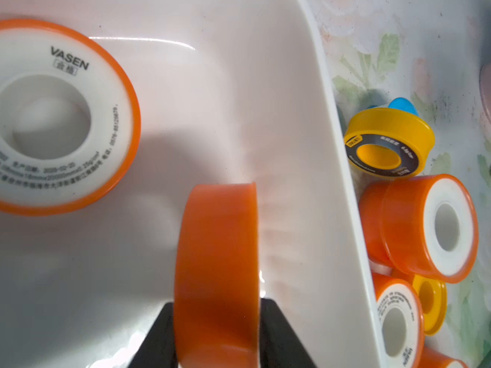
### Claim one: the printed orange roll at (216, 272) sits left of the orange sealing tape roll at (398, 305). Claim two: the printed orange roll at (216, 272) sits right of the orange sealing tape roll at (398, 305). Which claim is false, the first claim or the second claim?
the second claim

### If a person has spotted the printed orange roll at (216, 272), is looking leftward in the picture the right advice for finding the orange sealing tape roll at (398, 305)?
no

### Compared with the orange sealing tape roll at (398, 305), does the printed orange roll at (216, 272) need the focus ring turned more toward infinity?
no

